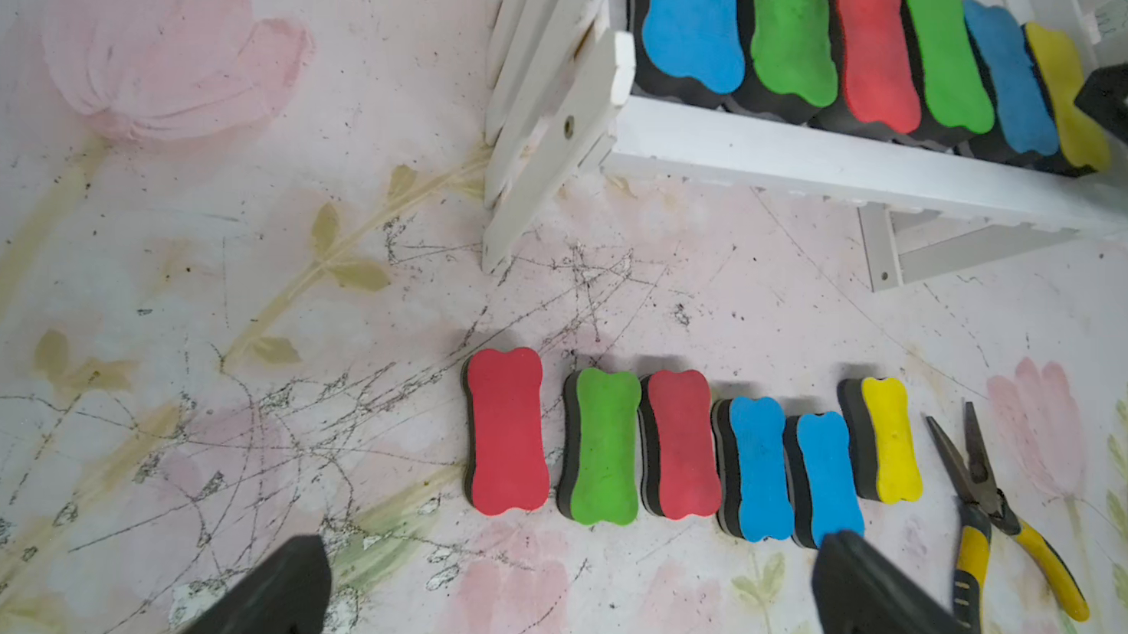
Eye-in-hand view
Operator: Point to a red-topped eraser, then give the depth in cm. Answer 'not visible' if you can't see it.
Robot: [508, 431], 24.7 cm
